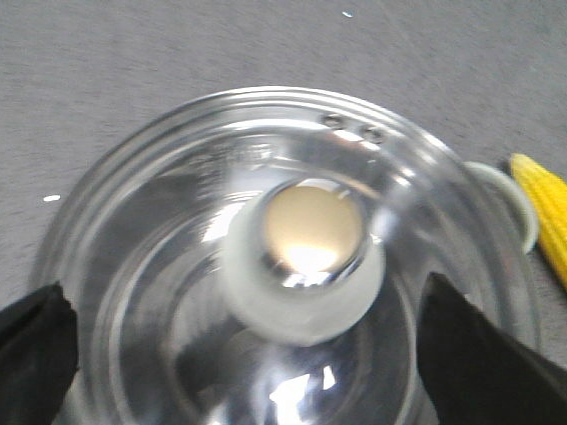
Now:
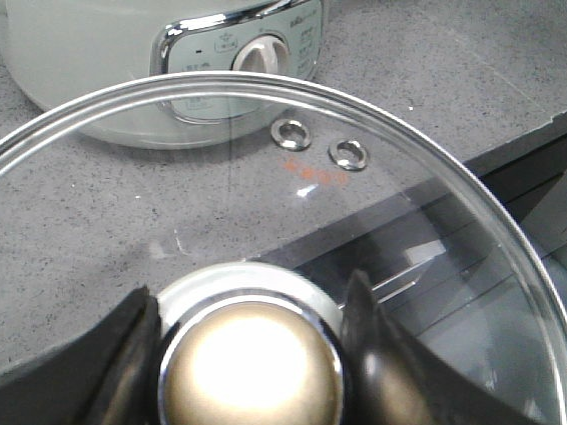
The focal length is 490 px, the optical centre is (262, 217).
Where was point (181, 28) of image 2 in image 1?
out of view
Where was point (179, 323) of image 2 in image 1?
moved
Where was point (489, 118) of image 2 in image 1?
out of view
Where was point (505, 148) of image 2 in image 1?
out of view
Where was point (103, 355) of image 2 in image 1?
on the gripper
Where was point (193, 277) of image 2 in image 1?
moved
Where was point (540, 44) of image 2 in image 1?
out of view
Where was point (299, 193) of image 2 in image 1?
out of view
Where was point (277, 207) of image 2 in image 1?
out of view
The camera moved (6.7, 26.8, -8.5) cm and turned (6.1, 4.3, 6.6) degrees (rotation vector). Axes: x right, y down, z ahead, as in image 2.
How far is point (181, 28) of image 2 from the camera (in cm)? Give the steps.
In image 1: out of view, so can't triangulate
Depth ≈ 26.7 cm
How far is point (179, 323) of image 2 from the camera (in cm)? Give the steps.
In image 1: it moved, so can't triangulate
Depth ≈ 10.8 cm
